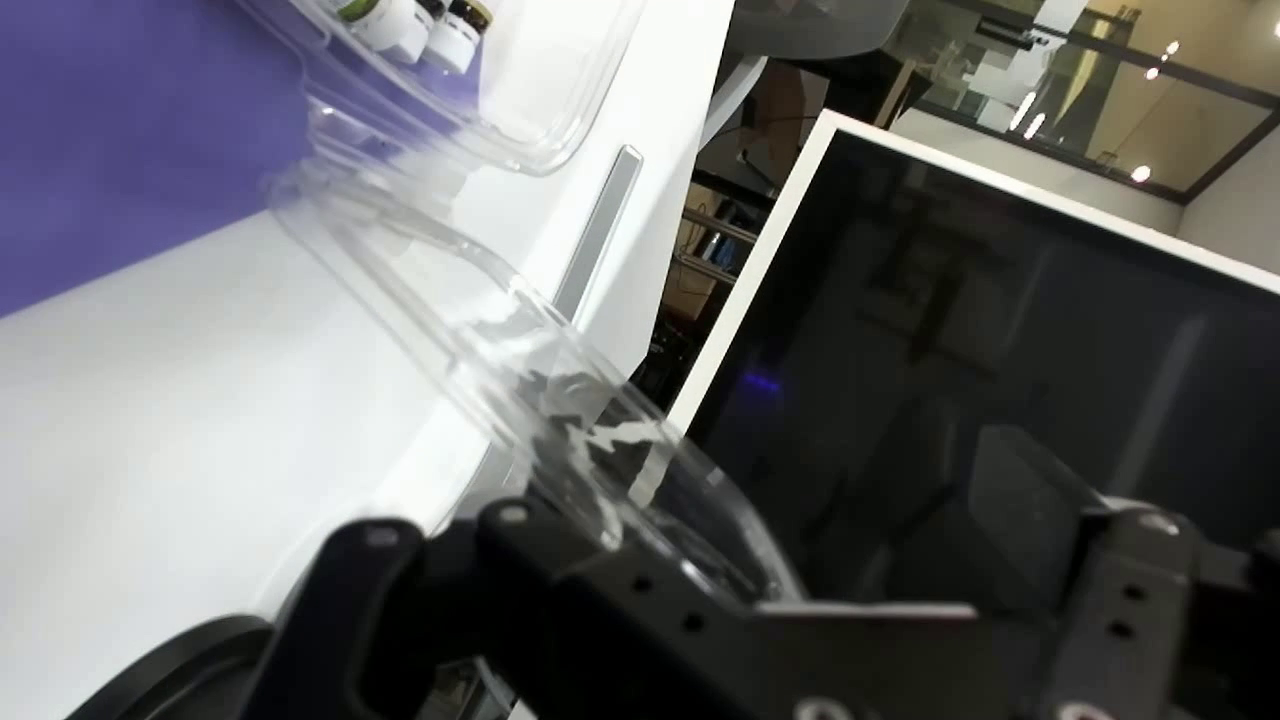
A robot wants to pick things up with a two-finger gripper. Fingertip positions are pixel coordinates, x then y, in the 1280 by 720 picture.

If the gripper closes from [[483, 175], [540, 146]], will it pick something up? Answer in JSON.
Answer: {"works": false, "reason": "finger_hits_object"}

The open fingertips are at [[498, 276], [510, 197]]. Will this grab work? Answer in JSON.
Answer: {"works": false, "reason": "misses"}

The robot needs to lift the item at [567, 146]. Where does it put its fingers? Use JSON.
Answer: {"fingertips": [[521, 187], [532, 129]]}

